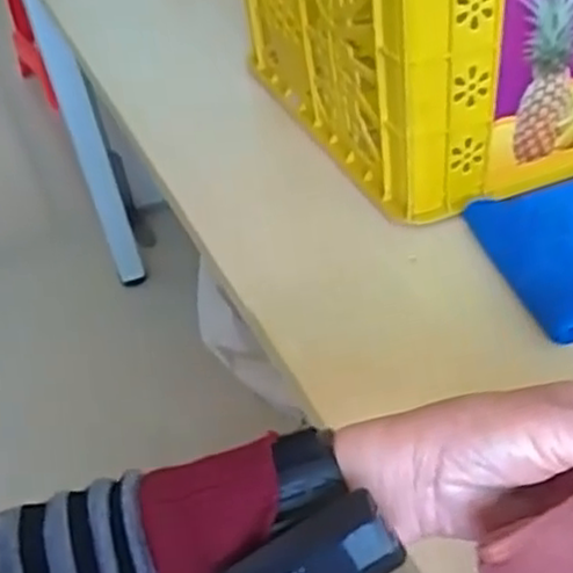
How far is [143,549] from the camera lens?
325 millimetres

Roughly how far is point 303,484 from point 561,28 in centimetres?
48.6

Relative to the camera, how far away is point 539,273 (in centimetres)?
60.0

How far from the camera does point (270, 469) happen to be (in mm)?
335

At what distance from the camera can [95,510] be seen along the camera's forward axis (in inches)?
13.30

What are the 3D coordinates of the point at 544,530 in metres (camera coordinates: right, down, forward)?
(0.094, 0.089, 0.286)

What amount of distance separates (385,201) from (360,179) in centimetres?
7.7

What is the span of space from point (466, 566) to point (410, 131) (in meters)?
0.360

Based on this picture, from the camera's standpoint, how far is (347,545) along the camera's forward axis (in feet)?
0.925

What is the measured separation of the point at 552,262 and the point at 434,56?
17.5cm

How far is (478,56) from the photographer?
647mm

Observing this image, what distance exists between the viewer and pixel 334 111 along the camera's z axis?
0.806m

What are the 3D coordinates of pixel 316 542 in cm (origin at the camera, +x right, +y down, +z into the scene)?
(1.0, 9.3, 29.3)

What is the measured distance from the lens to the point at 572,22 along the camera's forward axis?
66.4cm

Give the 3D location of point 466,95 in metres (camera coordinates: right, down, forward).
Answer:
(0.143, -0.148, 0.662)

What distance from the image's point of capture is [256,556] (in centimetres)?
30.5
